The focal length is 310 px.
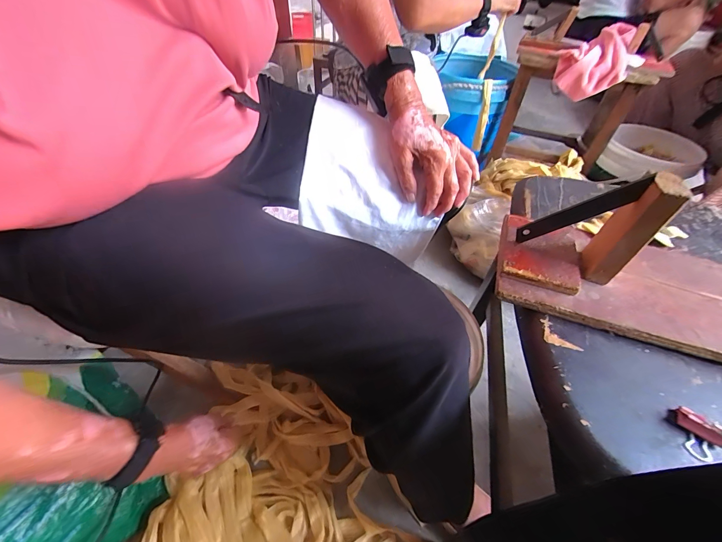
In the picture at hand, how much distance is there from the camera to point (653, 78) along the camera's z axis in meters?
0.812

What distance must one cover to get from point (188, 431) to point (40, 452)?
13.8 centimetres

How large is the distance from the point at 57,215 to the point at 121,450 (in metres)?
0.237

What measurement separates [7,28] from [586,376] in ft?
1.330

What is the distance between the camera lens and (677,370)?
24.6 centimetres

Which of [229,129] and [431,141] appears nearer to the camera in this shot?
[229,129]

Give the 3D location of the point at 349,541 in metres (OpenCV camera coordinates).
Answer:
(-0.018, 0.421, 0.480)

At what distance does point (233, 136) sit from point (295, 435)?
496mm

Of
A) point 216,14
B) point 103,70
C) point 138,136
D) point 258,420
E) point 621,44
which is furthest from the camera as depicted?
point 621,44

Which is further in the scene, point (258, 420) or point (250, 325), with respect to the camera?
point (258, 420)

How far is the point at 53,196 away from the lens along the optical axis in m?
0.183

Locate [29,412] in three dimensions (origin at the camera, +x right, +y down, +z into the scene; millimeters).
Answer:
(-264, 113, 245)

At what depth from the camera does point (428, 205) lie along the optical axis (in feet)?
1.367

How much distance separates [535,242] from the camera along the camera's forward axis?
0.980 ft

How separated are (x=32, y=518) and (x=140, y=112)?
53.2 centimetres

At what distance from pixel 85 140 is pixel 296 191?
0.227m

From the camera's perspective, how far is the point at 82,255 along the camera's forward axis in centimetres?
21.5

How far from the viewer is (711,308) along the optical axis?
268 mm

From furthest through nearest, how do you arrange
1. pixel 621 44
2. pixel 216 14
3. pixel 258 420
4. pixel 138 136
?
pixel 621 44
pixel 258 420
pixel 216 14
pixel 138 136

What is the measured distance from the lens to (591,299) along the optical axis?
27.1 cm

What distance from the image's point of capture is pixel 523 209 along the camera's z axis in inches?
14.93

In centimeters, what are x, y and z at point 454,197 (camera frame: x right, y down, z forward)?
(12.5, -9.8, 40.9)
